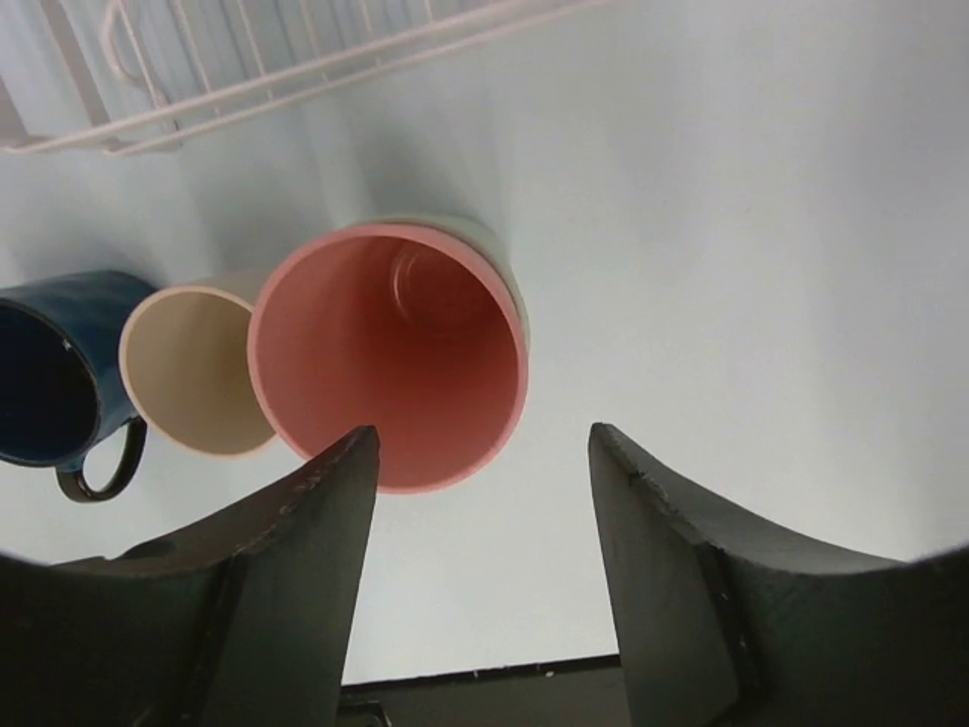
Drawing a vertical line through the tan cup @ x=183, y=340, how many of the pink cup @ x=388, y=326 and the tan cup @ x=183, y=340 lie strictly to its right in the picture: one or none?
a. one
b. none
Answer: a. one
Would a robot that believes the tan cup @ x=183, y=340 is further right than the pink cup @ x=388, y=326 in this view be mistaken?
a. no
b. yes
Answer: b. yes
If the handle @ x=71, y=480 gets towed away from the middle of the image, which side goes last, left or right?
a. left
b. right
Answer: b. right
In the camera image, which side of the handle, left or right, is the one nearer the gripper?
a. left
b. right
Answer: b. right
